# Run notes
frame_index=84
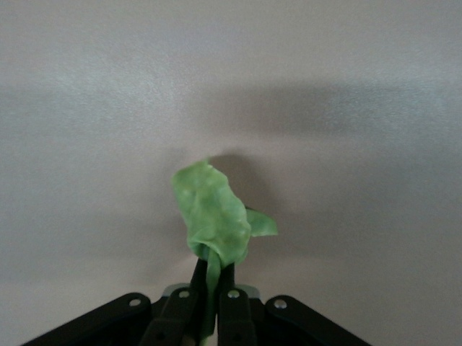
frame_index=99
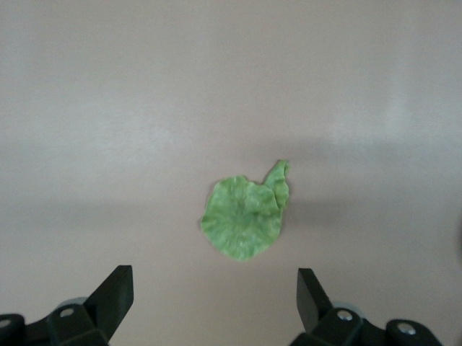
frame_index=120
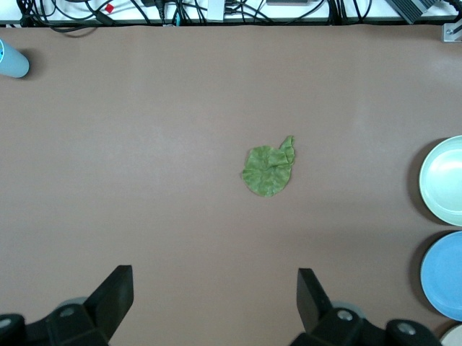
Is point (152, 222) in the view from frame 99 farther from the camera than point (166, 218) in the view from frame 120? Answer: no
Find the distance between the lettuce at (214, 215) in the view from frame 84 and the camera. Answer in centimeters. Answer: 15.7 centimetres
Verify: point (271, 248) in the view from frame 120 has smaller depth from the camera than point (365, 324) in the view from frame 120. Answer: no
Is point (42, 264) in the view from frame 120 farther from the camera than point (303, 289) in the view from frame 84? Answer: yes
